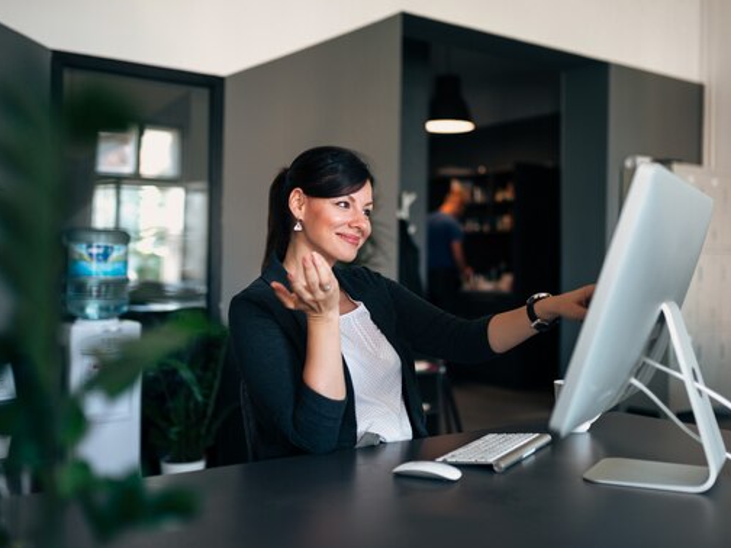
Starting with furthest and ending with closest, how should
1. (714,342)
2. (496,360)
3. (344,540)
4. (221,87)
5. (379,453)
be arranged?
(496,360), (714,342), (221,87), (379,453), (344,540)

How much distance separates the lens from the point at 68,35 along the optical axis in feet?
14.2

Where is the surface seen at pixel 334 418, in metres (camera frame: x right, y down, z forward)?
(-0.06, 0.30, 1.70)

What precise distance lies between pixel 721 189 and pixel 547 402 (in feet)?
8.26

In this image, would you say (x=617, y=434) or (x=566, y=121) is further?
(x=566, y=121)

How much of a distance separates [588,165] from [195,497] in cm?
643

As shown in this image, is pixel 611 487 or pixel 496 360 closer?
pixel 611 487

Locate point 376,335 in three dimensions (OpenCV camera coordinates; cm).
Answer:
(3, 16, 218)

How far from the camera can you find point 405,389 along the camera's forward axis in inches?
83.9

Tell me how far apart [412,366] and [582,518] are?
3.17ft

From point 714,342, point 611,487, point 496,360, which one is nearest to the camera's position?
point 611,487

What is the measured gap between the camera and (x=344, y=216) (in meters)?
2.09

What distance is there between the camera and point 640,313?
124 cm

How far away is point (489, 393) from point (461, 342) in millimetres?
6207

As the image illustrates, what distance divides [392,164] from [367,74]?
0.56 m

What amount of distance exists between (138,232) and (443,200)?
6.50 m

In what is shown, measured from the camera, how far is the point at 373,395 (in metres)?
2.05

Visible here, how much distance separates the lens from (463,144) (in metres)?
10.7

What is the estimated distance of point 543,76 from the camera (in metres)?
9.86

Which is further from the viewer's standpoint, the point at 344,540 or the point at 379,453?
the point at 379,453

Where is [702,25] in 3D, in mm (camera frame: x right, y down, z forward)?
(3003, -2215, 7276)

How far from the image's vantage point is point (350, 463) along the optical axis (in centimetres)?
162

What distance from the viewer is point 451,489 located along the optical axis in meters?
1.41
